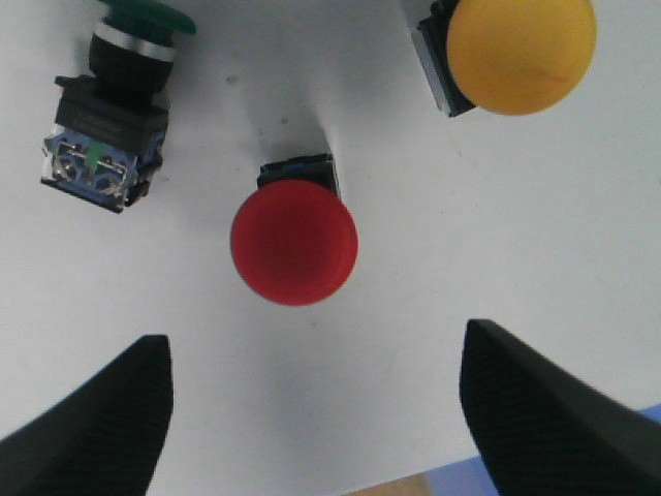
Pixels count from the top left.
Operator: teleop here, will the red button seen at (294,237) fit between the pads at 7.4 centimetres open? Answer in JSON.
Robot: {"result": true}
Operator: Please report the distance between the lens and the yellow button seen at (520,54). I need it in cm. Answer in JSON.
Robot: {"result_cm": 13.3}
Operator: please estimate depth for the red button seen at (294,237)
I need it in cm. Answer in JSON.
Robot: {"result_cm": 14.7}
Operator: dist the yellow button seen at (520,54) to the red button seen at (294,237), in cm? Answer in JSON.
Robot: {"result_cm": 7.8}
